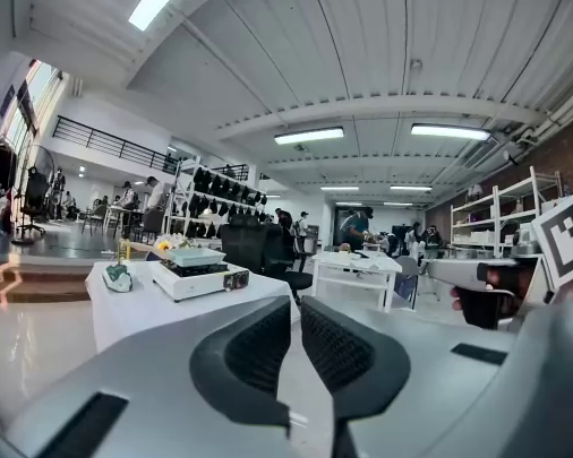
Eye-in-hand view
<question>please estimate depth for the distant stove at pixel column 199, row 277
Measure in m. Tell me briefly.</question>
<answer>About 0.55 metres.</answer>
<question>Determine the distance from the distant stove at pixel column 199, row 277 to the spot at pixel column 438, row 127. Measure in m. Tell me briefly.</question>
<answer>Looks like 2.85 metres.</answer>
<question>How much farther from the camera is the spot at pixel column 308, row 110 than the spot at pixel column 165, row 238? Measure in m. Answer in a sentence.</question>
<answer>I'd say 1.33 metres.</answer>
